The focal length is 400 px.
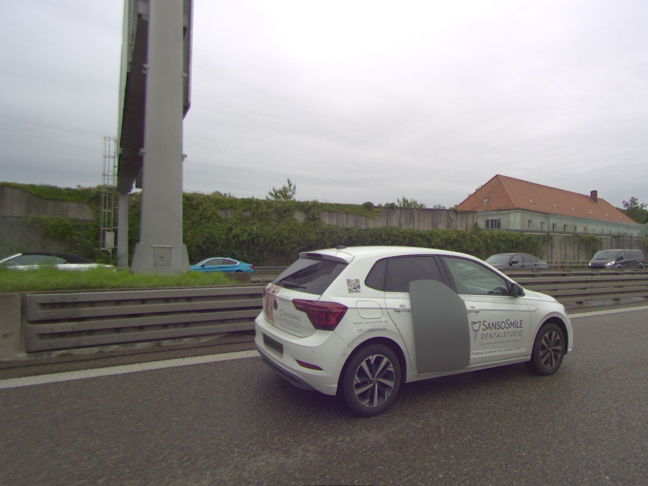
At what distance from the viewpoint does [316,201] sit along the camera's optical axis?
37.5 m

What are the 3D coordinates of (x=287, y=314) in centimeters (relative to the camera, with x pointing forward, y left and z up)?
(312, 28, -53)

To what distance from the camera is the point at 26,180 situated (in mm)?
29960

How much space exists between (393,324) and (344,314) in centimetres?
51

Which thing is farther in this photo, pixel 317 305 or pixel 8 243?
pixel 8 243

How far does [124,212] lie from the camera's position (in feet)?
102

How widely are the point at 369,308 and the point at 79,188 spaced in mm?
34367

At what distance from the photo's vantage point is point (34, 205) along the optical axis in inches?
1190

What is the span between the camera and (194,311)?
2.82 metres

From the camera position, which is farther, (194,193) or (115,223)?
(194,193)

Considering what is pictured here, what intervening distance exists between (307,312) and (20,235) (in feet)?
112

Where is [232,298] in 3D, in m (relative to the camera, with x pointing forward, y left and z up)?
(2.92, 0.66, -0.38)

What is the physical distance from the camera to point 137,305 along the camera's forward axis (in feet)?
8.79

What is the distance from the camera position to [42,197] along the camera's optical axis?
1200 inches

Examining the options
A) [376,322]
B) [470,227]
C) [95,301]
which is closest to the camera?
[95,301]

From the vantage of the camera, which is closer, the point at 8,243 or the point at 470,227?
the point at 8,243

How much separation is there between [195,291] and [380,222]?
37.1 meters

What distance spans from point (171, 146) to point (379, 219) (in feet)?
108

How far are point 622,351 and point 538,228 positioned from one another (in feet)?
146

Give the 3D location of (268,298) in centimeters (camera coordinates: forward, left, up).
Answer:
(309, 42, -41)

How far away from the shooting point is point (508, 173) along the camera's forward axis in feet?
184

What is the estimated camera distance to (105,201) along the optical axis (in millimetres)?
30671

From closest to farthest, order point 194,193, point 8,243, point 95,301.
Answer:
point 95,301 → point 8,243 → point 194,193
